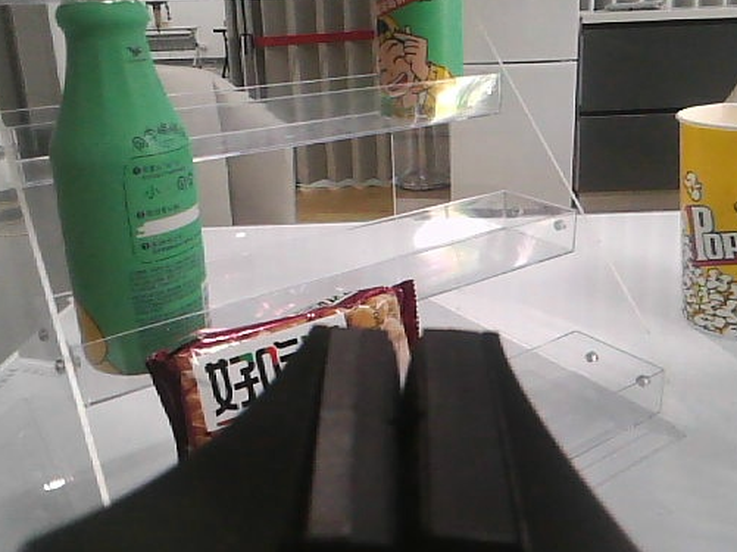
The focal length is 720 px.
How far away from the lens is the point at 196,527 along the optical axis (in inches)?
2.76

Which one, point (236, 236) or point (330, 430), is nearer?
point (330, 430)

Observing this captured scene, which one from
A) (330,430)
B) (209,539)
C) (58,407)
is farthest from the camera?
(58,407)

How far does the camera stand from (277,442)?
0.086 metres

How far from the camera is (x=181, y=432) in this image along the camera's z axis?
0.340m

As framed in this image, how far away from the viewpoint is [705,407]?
49.9 centimetres

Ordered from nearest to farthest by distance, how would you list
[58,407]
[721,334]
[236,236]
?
[58,407]
[721,334]
[236,236]

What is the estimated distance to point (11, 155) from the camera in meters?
0.382

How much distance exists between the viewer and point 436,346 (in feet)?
0.350

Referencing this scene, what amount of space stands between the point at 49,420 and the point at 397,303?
29.3 centimetres

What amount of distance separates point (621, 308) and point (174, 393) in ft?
1.482

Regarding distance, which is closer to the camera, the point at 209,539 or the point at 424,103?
the point at 209,539

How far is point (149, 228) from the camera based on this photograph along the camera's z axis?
354mm

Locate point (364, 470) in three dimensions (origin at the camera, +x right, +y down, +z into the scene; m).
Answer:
(0.000, 0.022, 0.083)

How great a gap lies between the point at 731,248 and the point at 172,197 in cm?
43.0

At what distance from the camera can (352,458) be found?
8.5cm

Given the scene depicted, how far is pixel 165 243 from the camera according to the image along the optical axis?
36.1cm

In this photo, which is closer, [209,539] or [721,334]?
[209,539]

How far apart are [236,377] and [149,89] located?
14.3 centimetres

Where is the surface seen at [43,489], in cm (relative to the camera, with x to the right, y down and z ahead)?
(-19.6, 12.8, 46.3)

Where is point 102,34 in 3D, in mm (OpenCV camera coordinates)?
(-122, -110, 331)

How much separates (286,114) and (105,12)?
0.145 metres

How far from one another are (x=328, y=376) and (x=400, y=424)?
0.013m
